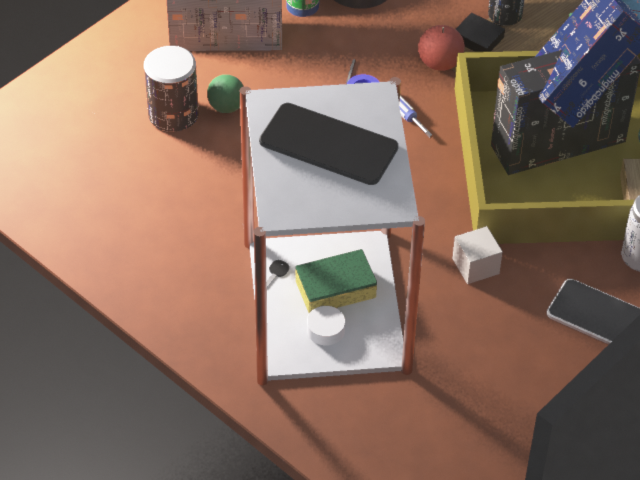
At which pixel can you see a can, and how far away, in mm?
(171, 88), 2682 mm

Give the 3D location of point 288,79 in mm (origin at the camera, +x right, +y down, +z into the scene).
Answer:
(-47, -240, 2828)

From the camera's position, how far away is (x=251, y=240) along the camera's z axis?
260.9 centimetres

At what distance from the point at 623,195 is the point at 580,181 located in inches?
2.57

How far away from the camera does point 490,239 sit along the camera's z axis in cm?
257.4

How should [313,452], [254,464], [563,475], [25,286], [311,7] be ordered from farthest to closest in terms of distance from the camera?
1. [25,286]
2. [254,464]
3. [311,7]
4. [313,452]
5. [563,475]

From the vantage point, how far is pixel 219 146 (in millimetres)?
2741

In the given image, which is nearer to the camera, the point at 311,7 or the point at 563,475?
the point at 563,475

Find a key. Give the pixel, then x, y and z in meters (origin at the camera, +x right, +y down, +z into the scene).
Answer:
(277, 270), at (-0.058, 0.042, 2.581)

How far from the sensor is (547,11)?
2926 mm

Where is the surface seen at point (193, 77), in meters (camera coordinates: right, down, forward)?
(-0.180, -0.231, 2.696)

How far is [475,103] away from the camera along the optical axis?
279.8 cm

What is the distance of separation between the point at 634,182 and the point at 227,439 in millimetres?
1113

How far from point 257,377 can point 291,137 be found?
0.339 m

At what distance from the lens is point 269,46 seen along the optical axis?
2.860m

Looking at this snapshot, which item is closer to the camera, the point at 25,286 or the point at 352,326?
the point at 352,326

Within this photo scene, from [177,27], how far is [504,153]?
529 mm

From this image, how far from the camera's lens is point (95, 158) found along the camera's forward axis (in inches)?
107.22

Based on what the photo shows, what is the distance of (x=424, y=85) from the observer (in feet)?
9.265
